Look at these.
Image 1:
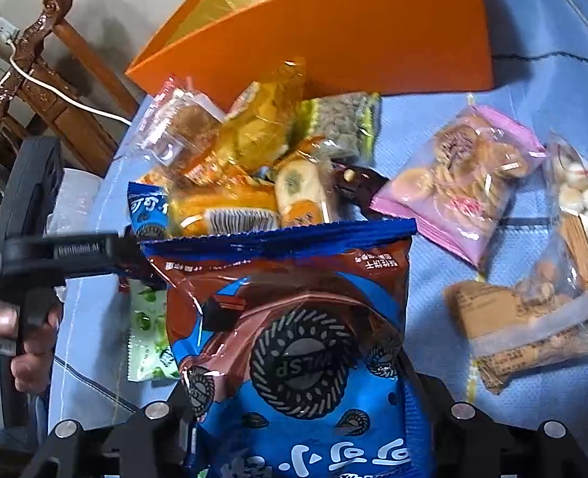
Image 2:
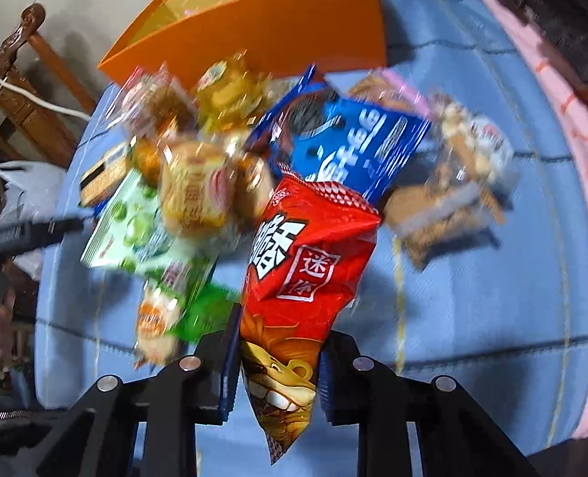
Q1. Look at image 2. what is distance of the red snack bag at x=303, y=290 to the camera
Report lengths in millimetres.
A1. 84 millimeters from the camera.

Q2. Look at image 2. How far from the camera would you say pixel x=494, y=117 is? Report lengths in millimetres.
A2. It's roughly 198 millimeters from the lens.

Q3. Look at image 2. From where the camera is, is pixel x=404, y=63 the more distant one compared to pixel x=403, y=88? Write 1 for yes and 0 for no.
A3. 1

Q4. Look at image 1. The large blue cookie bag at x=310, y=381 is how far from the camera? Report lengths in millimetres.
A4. Maybe 81 millimeters.

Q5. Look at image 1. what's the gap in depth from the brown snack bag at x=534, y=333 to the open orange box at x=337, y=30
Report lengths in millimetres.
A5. I'd say 94 millimeters.

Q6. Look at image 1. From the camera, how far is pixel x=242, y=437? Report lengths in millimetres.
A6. That's 78 millimeters.

